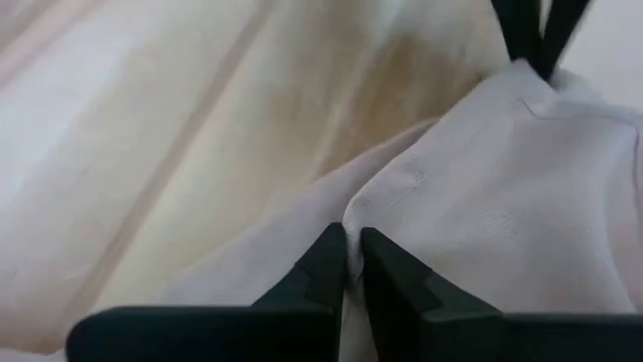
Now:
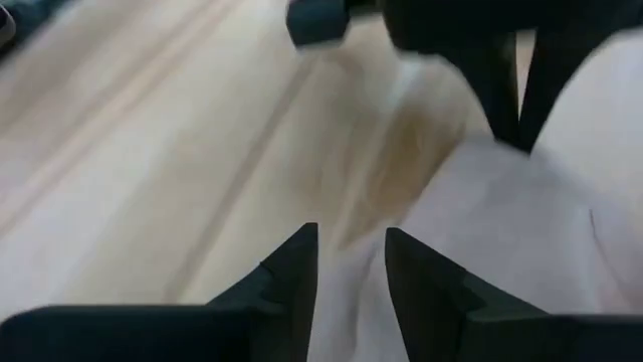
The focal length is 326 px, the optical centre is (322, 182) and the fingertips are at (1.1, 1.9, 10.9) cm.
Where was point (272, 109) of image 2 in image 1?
[246, 25]
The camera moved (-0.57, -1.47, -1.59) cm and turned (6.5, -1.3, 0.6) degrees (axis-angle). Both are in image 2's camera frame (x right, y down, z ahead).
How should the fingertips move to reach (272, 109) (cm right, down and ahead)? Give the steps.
Same point in image 1: (246, 25)
Lens distortion: small
Corrected for the turn = (246, 25) rotated by (-6.5, 1.3, -0.6) degrees = (256, 70)
Parallax in y = 70 - 109 = -39 px
Pixels from centre = 70 - 182 = -112 px
Depth = (focal length * move down - pixels from centre * move ahead) / parallax = (326 * (-1.47) - (-112) * (-1.59)) / (-39) = (-479.22 - 178.08) / (-39) = -657.3 / (-39) = 16.9 cm
Right of the camera = (x - centre x) * depth / focal length = (272 - 322) * 16.9 / 326 = -2.6 cm
Down from the camera = (y - centre y) * depth / focal length = (109 - 182) * 16.9 / 326 = -3.8 cm
From the fingertips = (right, down, depth) - fingertips = (-2.6, -3.8, 16.9) - (1.1, 1.9, 10.9) = (-3.7, -5.7, 6.0) cm
If I closed now, would that point be between the fingertips? no
